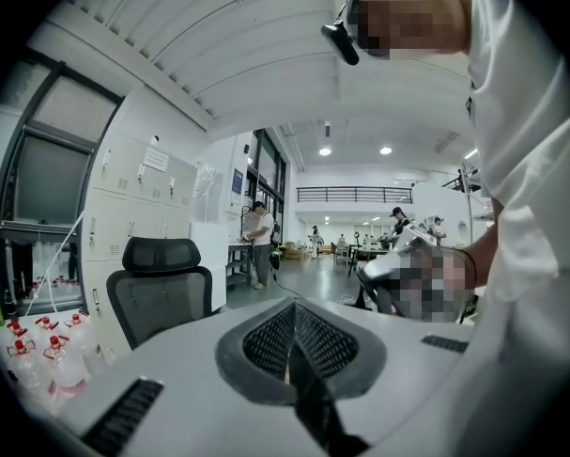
[request] Distance, point <306, 147> to point <381, 146>, in meters? Answer in a sentence.
[reply] The Euclidean distance from point <306, 147> to point <381, 146> measures 3.27 m.
[request] What is the depth separation between point <172, 132> and point <381, 146>, the farther of the two, in meters? Answer in a sentence.
[reply] Seen from the camera, point <381, 146> lies further off than point <172, 132> by about 3.53 m.
[request] Distance between point <259, 270> and point <189, 210> please
(Unit: meters) Answer in a sentence.
[reply] The estimated distance from point <189, 210> to point <259, 270> is 1.54 m.
[request] camera to point <189, 210> distance pls
(Unit: meters) Answer in a sentence.
[reply] Measured from the camera, point <189, 210> is 1.25 m away.
[request] Determine the additional camera distance of point <307, 188> over point <186, 228>. (Unit: meters) Answer in a sentence.
[reply] Subtracting the depth of point <186, 228> from that of point <307, 188> gives 4.65 m.
[request] Which is farther away in this picture, point <259, 270> or point <306, 147>? Answer in a sentence.
[reply] For point <259, 270> versus point <306, 147>, the deeper object is point <306, 147>.
[request] How far from point <186, 228> is point <172, 132>, in meters? Answer in a sentence.
[reply] Going straight from point <172, 132> to point <186, 228> covers 1.26 m.
